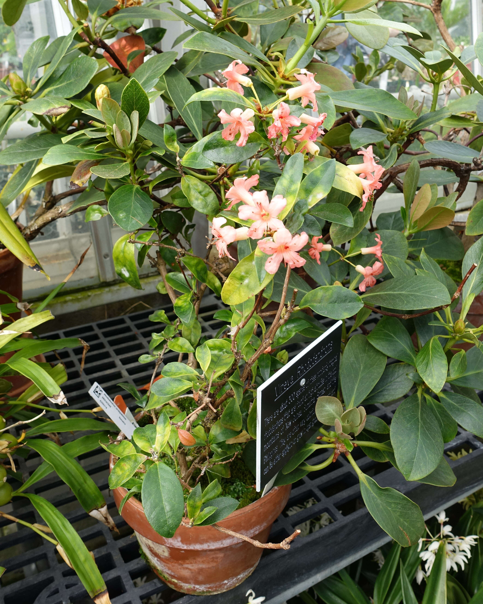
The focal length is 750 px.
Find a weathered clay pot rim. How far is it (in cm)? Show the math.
Position in the image: (226, 519)
Endpoints: (116, 489), (268, 502)
Apparent size = √((268 − 116)² + (502 − 489)²) = 153 px
True size ≈ 18.6 cm
Distance = focal length × true size / apparent size = 750 × 18.6 / 153 = 91.2 cm
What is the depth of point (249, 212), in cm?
71.6
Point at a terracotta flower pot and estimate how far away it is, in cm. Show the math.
Position in the image: (206, 544)
Endpoints: (144, 551), (267, 537)
Apparent size = √((267 − 144)² + (551 − 537)²) = 124 px
True size ≈ 15.4 cm
Distance = focal length × true size / apparent size = 750 × 15.4 / 124 = 93.1 cm
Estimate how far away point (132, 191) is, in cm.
86.0
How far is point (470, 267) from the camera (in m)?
0.924
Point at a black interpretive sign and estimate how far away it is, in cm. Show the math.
Position in the image: (294, 403)
Endpoints: (256, 490), (339, 321)
Apparent size = √((339 − 256)² + (490 − 321)²) = 188 px
True size ≈ 22.5 cm
Distance = focal length × true size / apparent size = 750 × 22.5 / 188 = 89.8 cm
